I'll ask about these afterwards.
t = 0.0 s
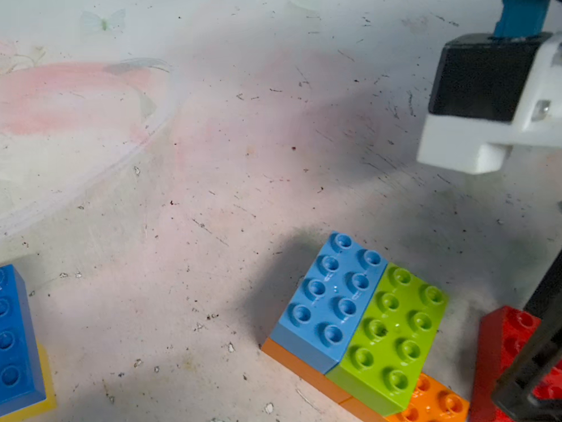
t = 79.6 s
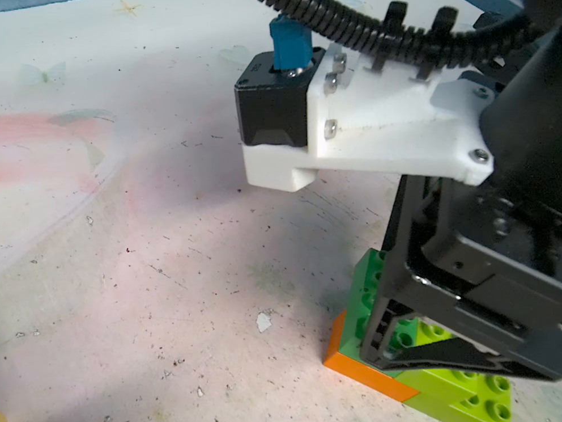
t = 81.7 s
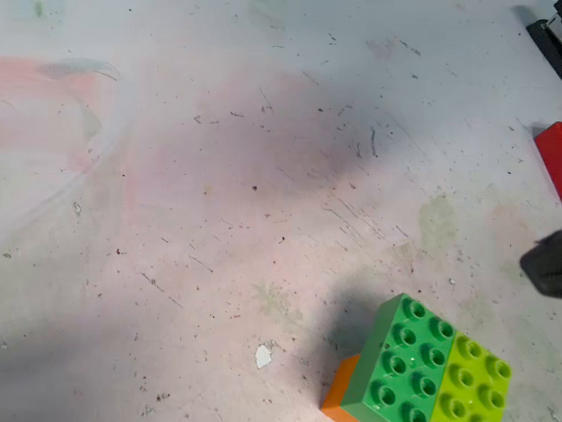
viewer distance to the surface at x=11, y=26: 25.5 centimeters
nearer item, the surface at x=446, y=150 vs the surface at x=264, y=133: the surface at x=264, y=133
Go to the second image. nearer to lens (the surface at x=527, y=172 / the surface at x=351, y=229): the surface at x=527, y=172
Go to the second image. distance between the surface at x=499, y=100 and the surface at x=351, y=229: 17.4 centimeters
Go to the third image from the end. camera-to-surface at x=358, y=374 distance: 18.0 centimeters
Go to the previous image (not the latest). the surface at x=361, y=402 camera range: 23.0 centimeters
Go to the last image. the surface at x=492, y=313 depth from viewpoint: 28.9 centimeters
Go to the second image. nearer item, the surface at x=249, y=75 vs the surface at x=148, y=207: the surface at x=249, y=75
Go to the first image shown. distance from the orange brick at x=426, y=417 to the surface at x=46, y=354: 19.5 centimeters
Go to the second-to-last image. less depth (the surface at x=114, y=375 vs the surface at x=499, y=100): the surface at x=499, y=100
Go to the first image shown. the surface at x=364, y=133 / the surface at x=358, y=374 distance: 19.1 centimeters
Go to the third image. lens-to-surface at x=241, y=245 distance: 24.0 centimeters
